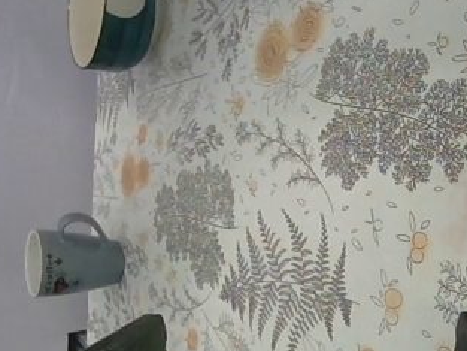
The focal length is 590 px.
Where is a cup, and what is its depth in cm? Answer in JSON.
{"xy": [67, 260], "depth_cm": 58.6}
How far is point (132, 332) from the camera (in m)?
0.127
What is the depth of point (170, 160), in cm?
53.6
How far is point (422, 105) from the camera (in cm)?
29.9
